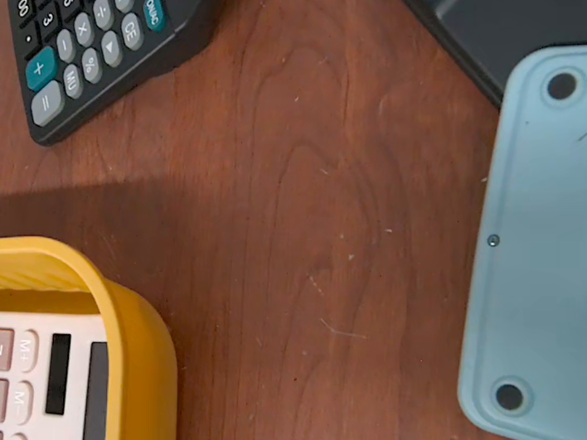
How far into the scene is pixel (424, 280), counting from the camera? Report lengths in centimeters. Around 22.2 cm.
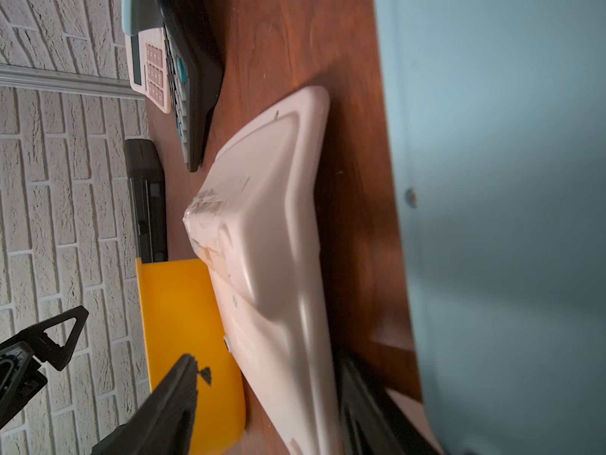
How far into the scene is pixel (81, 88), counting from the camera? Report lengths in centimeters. Around 61.4 cm.
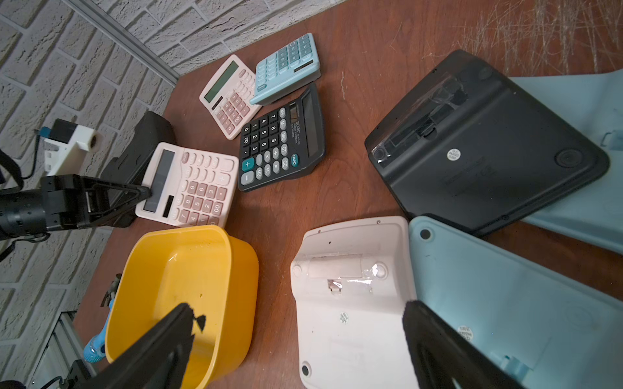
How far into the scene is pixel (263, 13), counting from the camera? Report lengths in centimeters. Around 48.9 cm.
